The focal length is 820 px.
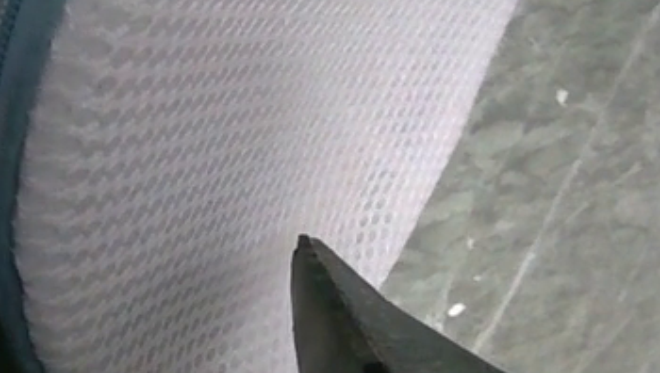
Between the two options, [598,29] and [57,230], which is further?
[598,29]

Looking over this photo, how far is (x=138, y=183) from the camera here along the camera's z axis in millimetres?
120

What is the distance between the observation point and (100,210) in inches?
4.47

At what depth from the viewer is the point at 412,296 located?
1.069 ft

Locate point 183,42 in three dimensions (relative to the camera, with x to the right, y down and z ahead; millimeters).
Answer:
(-22, -21, 119)

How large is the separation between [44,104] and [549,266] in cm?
30.3

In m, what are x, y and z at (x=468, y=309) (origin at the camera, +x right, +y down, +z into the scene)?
(0.055, 0.050, 0.348)

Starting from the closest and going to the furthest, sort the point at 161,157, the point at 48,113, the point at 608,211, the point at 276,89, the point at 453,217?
the point at 48,113 → the point at 161,157 → the point at 276,89 → the point at 453,217 → the point at 608,211

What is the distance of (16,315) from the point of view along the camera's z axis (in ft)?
0.355

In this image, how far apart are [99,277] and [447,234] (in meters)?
0.220

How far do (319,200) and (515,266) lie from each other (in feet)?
0.650

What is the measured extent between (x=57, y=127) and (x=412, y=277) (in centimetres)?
23.4

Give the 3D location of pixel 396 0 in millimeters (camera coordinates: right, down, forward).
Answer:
(13, -39, 174)

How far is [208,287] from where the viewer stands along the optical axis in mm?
146

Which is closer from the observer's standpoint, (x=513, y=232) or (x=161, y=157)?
(x=161, y=157)

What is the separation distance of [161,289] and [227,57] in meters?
0.040

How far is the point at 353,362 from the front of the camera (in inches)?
3.81

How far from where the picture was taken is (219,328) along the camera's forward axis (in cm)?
15.3

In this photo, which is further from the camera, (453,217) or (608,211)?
(608,211)

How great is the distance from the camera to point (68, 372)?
121 millimetres

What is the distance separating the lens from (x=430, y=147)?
0.690 feet

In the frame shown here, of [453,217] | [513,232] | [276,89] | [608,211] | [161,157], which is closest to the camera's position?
[161,157]

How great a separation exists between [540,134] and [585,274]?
0.083 metres
